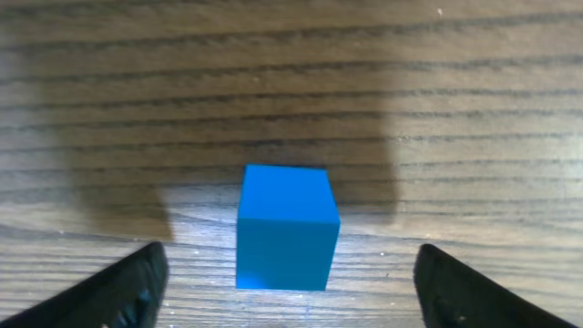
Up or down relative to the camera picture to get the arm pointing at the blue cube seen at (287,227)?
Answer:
up
